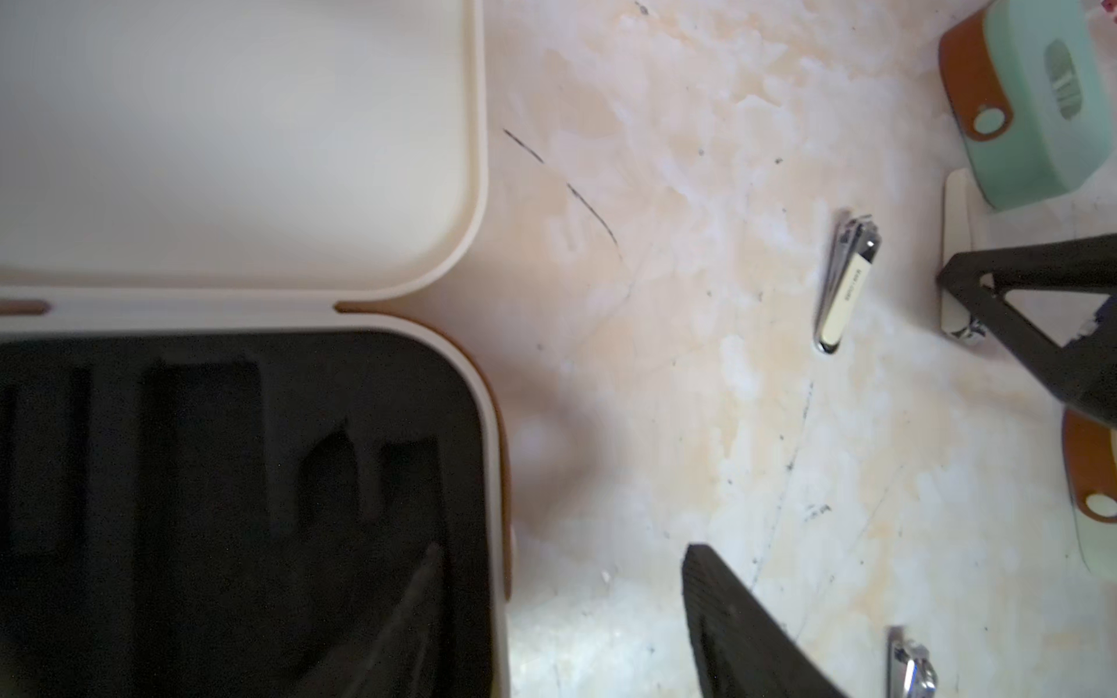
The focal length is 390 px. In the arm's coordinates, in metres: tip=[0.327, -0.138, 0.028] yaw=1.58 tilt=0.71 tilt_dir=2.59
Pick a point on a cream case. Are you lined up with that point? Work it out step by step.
Cream case: pixel (241, 150)
Spot straight below the gripper: (541, 545)
Gap right in the picture: about -0.073 m
Gap up in the picture: about 0.091 m
Picture right, in the arm's axes = (cos(yaw), sin(yaw)) = (cos(1.58), sin(1.58)) = (-0.009, 1.000)
Picture up, in the arm's axes = (-sin(yaw), cos(yaw)) = (-1.000, -0.009)
Move = gap right * picture right + gap up * picture up = -0.073 * (-0.009, 1.000) + 0.091 * (-1.000, -0.009) = (-0.090, -0.074) m
Target = tip + move = (0.327, -0.138) + (-0.090, -0.074) = (0.237, -0.212) m
Length of the move = sqrt((-0.090)^2 + (-0.074)^2) = 0.117 m
Lined up (within 0.02 m)? 0.117 >= 0.02, so no
